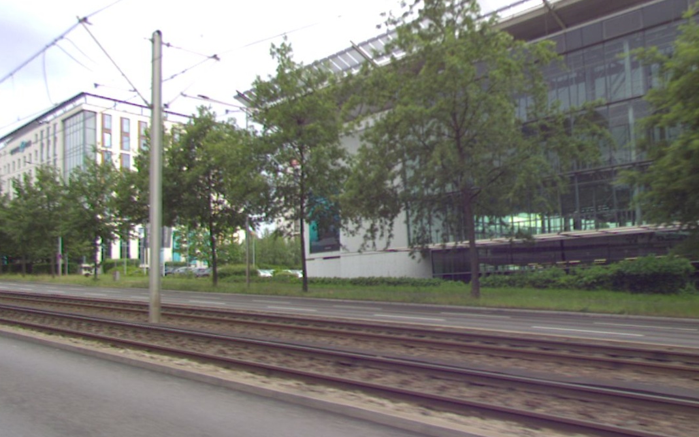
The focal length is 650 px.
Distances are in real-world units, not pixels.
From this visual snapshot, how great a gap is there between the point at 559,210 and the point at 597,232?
448 inches

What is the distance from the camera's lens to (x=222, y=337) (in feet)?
45.7

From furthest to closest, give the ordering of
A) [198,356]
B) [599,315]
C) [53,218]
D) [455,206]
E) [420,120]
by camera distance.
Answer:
[53,218]
[455,206]
[420,120]
[599,315]
[198,356]

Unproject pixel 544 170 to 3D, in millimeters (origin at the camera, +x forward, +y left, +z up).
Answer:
(26205, -8043, 1932)

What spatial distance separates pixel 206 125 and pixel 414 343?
35.8m

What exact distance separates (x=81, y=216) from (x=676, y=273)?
160 feet

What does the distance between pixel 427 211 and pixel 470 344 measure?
62.9 feet

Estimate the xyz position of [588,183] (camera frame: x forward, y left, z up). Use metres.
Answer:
(39.65, -15.02, 2.18)

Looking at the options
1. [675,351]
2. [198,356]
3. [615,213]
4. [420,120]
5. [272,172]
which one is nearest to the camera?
[675,351]

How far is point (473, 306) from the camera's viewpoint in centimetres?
2622

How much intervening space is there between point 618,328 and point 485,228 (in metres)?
12.7

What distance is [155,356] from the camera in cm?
1116

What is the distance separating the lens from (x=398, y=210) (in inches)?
1147

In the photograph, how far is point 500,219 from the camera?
26193mm

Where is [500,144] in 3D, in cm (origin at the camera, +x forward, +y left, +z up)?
(2481, -586, 282)

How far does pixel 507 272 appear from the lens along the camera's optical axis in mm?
42608

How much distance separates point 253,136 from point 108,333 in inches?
942

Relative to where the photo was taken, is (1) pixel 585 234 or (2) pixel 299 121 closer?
(1) pixel 585 234

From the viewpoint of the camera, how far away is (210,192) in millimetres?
42522

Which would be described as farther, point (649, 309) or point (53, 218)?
point (53, 218)

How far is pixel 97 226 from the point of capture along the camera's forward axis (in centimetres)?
6034

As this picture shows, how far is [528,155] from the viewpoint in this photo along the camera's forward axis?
85.9ft

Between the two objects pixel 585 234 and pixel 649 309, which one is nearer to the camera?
pixel 649 309
